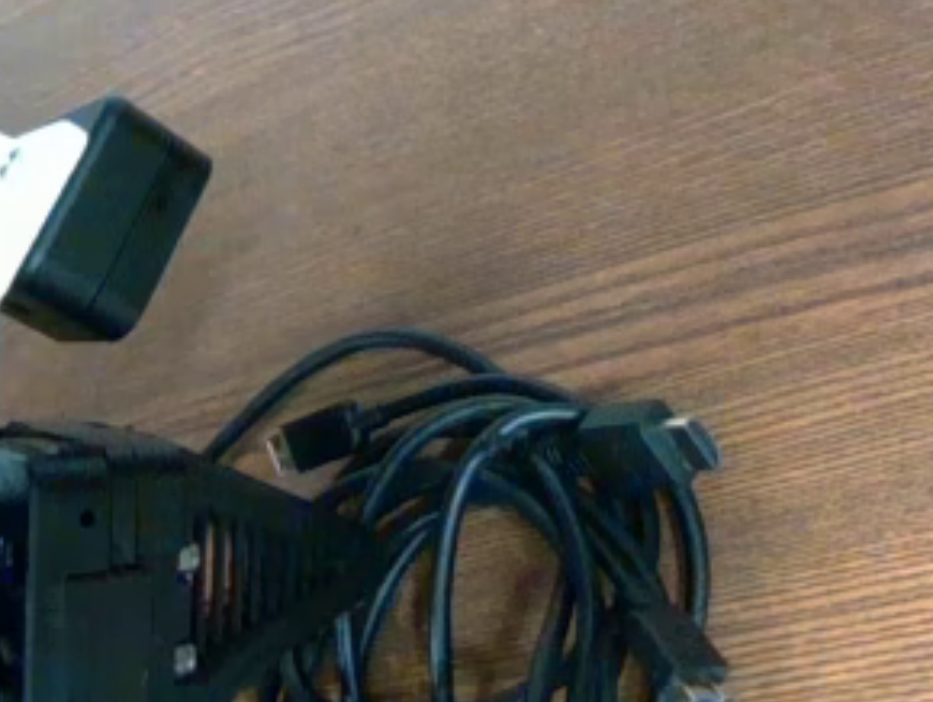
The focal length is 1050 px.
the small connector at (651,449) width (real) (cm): 2.0
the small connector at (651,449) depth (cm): 23.7
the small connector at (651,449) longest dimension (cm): 3.0
